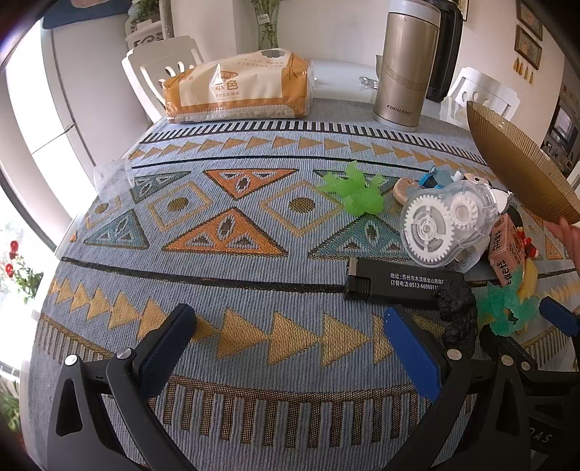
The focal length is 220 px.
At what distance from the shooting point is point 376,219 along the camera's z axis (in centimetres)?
15.2

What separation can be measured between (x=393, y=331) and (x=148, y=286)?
14.3cm

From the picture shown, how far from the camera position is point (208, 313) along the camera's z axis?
11.2 cm

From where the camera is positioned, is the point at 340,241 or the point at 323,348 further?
the point at 340,241

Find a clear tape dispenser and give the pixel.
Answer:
(446, 221)

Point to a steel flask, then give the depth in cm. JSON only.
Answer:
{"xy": [402, 69], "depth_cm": 18.3}

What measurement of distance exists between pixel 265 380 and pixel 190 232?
0.350 ft

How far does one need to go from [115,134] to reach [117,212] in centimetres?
87.5

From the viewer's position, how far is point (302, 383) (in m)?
0.09

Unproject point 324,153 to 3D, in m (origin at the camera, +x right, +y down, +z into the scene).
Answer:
(0.036, -0.085, 0.202)

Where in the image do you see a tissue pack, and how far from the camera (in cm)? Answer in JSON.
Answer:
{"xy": [236, 87], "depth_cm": 21.2}

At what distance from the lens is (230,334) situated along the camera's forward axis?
0.346 feet

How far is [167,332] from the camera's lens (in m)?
0.08

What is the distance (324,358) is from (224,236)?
0.314 ft

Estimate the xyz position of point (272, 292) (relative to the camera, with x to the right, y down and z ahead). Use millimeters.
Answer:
(-8, 28, 120)

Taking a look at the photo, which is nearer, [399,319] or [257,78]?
[399,319]

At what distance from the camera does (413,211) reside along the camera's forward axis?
0.378 feet

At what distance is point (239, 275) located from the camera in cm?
12.7

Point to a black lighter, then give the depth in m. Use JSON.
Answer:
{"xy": [399, 286], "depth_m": 0.109}

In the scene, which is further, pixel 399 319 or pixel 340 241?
pixel 340 241

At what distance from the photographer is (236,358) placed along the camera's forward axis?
9.8cm

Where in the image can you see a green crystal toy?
(353, 192)
